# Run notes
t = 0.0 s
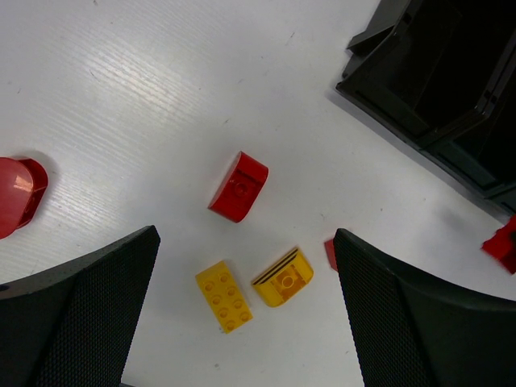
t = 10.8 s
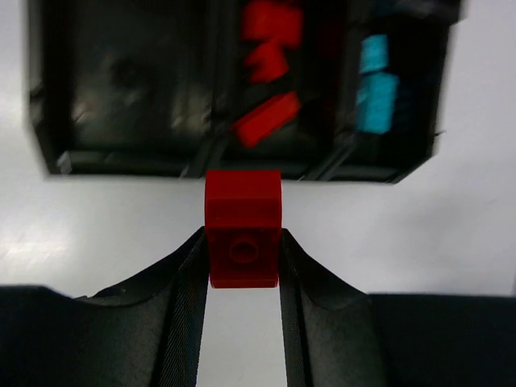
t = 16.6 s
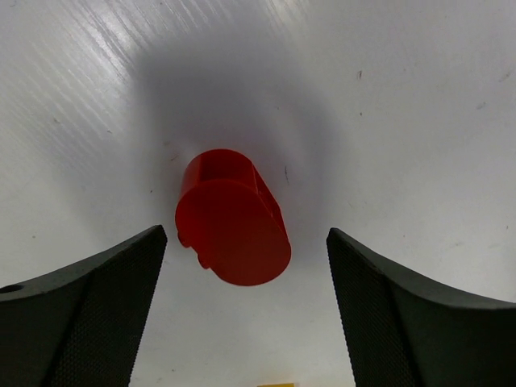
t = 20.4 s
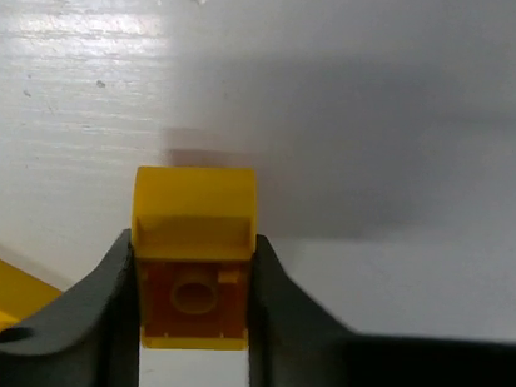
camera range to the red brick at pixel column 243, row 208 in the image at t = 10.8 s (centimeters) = 13
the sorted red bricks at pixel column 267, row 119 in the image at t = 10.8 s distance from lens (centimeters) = 29
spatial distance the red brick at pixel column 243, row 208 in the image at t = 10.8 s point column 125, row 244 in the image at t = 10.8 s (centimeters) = 21
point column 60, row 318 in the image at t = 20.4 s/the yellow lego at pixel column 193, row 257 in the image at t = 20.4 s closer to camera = point column 60, row 318 in the image at t = 20.4 s
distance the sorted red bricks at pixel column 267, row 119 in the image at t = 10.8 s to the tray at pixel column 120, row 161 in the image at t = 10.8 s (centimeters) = 13
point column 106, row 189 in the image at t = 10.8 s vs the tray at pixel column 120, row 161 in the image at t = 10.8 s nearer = tray at pixel column 120, row 161 in the image at t = 10.8 s
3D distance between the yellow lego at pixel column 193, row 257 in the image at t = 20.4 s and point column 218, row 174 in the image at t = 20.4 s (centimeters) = 2
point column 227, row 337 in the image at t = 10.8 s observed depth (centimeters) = 36
